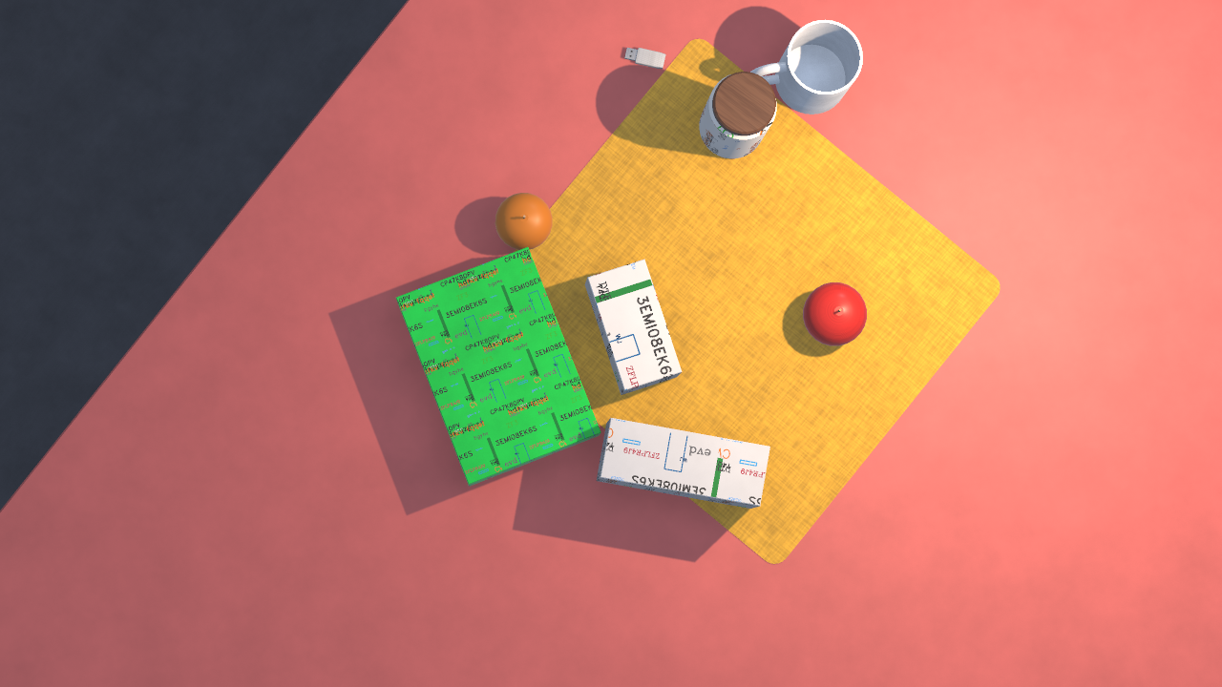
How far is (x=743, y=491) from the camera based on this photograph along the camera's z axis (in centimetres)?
253.5

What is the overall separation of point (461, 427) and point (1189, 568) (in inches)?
31.04

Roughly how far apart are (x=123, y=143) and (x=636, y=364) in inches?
44.75

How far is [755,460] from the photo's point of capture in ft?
8.328

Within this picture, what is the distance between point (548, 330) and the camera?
257.6 centimetres

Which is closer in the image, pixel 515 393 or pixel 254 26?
pixel 515 393

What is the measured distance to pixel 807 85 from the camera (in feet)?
8.756

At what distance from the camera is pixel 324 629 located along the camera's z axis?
2594mm

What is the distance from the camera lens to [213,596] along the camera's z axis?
2591 millimetres

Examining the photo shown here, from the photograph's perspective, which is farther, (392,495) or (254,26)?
(254,26)

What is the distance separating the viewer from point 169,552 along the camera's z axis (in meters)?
2.593

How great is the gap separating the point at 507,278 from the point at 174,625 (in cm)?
50.1

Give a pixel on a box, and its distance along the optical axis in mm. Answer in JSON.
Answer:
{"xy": [683, 463], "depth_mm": 2534}

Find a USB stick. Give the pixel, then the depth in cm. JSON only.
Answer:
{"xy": [645, 57], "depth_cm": 265.9}

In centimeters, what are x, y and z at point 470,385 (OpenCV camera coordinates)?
(-14.5, 4.3, 256.6)

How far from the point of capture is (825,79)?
8.762 feet

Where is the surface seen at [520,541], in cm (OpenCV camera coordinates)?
(-9.5, 20.8, 261.2)

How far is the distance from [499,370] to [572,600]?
0.841ft
